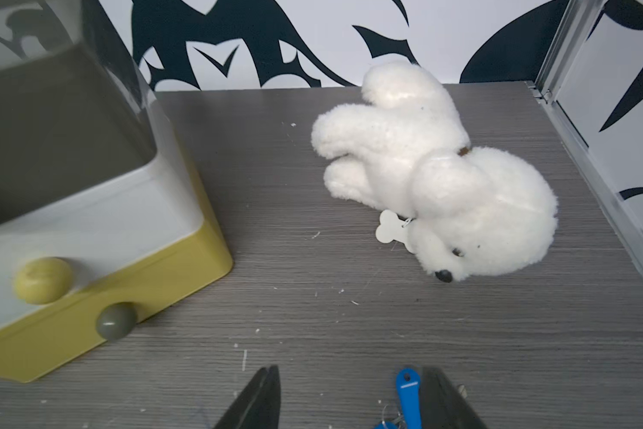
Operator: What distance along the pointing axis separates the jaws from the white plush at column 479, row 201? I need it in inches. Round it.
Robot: It's 5 inches.
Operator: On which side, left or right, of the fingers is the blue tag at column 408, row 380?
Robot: Right!
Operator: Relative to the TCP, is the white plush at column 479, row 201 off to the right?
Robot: Yes
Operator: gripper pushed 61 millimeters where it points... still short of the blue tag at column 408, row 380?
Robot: Yes
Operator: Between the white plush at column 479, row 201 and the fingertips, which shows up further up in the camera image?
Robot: The white plush at column 479, row 201 is further up in the camera image.
